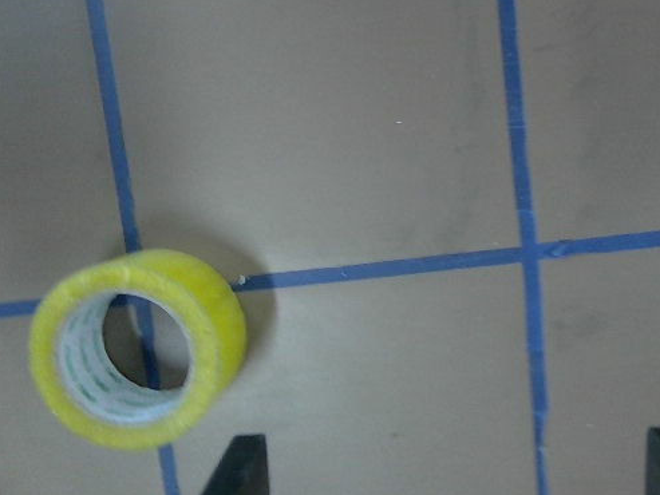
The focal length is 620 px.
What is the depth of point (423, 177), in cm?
37.4
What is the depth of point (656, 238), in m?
0.373
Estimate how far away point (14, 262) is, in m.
0.397
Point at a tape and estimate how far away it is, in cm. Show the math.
Location: (99, 404)
Endpoints: (109, 261), (169, 442)
Size in the image = √((169 − 109)² + (442 − 261)²) = 191 px
Real size ≈ 11.0 cm
Distance = focal length × real size / size in the image = 620 × 11.0 / 191 = 35.7 cm
